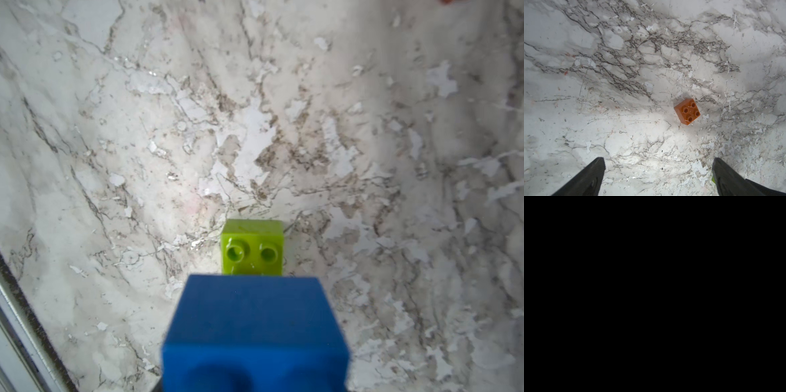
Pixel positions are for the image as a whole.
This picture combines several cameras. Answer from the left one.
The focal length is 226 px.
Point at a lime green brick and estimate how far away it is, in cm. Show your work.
Location: (252, 249)
Edges: (220, 246), (283, 248)
Apparent size = sqrt((283 - 220)**2 + (248 - 246)**2) = 63 px
Real size ~ 3.1 cm
Distance from the camera = focal length * real size / apparent size = 226 * 3.1 / 63 = 11.1 cm
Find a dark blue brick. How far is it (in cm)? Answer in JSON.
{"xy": [255, 333], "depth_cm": 6.0}
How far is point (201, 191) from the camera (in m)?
0.128
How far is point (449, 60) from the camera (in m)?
0.102
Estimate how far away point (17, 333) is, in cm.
16.3
